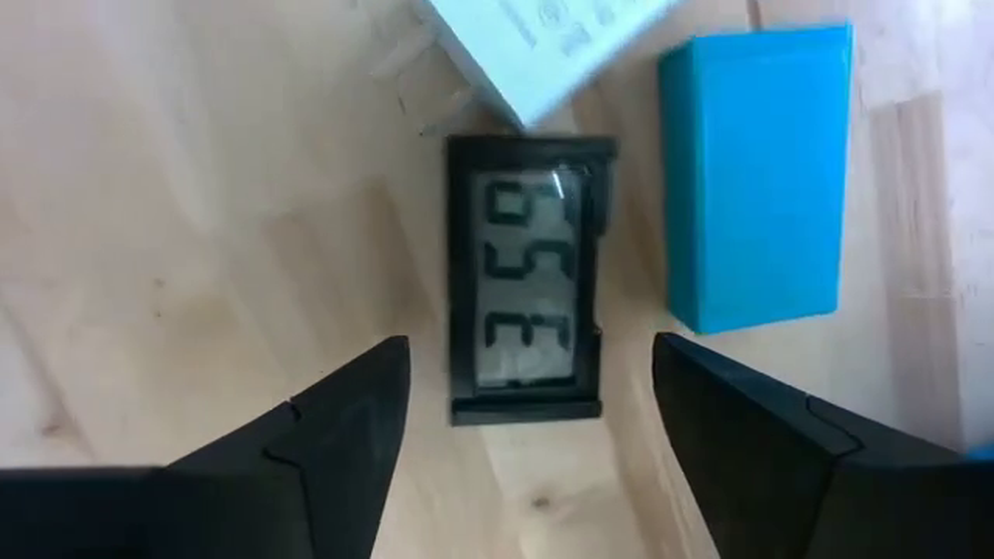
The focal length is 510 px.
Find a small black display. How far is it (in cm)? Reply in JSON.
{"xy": [525, 280], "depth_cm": 11.1}
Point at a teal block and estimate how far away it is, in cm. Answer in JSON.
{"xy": [754, 176], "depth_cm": 10.6}
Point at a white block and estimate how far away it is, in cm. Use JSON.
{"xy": [538, 45], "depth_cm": 8.9}
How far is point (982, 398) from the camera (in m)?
0.146
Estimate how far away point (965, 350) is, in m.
0.141
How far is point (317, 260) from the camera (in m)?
0.117
